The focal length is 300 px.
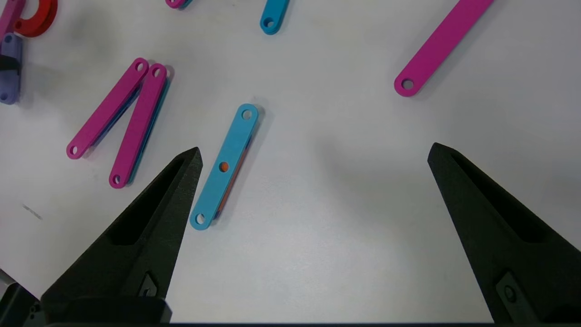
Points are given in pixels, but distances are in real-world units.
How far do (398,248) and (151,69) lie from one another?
0.912ft

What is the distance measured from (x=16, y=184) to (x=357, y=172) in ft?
1.248

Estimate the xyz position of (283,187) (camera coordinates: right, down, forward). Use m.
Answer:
(-0.008, 0.018, 0.255)

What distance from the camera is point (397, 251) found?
227 millimetres

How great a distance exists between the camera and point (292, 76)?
0.264 metres

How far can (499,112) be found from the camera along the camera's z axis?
0.220 metres

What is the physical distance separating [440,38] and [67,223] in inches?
15.54

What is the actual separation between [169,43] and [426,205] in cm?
28.6

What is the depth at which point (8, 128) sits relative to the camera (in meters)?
0.346

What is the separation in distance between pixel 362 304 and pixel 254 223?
10.9 cm

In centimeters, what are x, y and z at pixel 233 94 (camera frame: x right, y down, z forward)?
(-5.5, -6.8, 27.7)

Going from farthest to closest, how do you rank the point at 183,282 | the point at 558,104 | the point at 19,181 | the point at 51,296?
1. the point at 19,181
2. the point at 183,282
3. the point at 558,104
4. the point at 51,296

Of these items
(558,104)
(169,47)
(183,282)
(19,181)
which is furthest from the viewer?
(19,181)

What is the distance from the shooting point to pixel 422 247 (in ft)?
0.732

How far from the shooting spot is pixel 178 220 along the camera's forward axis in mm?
96

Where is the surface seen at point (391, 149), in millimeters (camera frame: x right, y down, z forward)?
(79, -15, 237)

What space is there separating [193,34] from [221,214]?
181 millimetres

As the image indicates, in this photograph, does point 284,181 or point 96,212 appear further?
point 96,212

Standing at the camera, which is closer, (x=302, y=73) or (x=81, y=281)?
(x=81, y=281)

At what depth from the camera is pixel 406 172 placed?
0.762ft

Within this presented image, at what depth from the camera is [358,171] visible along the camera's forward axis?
24.1 cm

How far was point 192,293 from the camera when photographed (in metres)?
0.266

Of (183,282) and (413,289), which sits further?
(183,282)
